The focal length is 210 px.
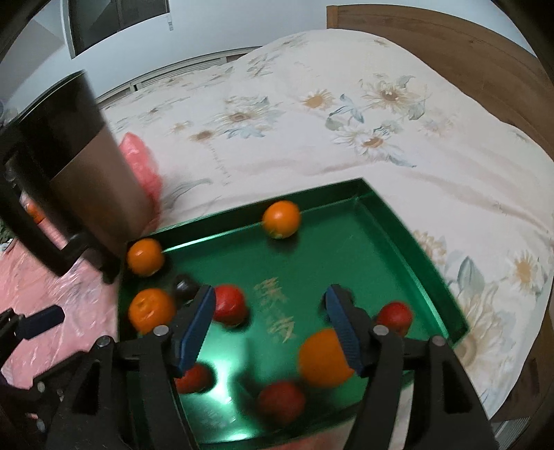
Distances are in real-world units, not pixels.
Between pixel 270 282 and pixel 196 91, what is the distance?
773 mm

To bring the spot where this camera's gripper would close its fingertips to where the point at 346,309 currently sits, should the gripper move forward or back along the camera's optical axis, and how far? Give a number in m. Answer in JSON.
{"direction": "back", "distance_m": 0.041}

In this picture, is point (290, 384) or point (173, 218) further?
point (173, 218)

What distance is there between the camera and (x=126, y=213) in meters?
0.214

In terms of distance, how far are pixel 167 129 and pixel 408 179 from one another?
0.524 m

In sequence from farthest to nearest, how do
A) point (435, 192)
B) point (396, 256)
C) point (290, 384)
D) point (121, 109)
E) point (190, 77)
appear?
1. point (190, 77)
2. point (121, 109)
3. point (435, 192)
4. point (396, 256)
5. point (290, 384)

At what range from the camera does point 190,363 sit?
0.220 feet

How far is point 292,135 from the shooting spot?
1.170ft

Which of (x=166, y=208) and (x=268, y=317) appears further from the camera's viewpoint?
(x=166, y=208)

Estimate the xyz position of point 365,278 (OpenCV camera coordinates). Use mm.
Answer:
(92, 45, 192)

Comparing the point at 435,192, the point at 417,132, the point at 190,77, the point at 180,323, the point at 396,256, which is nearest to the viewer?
the point at 180,323

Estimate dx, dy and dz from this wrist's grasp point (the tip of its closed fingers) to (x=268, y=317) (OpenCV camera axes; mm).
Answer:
(-3, 38, 46)

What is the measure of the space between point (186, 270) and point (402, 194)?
288 mm

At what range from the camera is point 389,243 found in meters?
0.215

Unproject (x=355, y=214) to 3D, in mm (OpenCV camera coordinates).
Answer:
(103, -22, 245)

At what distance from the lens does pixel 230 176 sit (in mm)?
290

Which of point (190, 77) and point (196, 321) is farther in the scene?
point (190, 77)

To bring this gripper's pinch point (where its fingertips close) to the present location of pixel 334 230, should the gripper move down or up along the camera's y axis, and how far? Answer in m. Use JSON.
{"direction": "up", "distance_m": 0.039}

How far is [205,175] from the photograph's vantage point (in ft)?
0.976

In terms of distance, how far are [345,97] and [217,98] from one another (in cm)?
36.9

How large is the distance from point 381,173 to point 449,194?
11.9cm

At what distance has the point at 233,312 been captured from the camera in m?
0.154

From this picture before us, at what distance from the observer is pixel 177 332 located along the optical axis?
0.072 m

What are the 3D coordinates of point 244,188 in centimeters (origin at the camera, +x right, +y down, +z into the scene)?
(-3.4, -5.8, 27.3)

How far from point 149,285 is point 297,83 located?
0.582m

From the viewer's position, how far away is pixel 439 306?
150 millimetres

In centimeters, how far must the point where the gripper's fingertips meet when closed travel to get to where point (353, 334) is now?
6.5
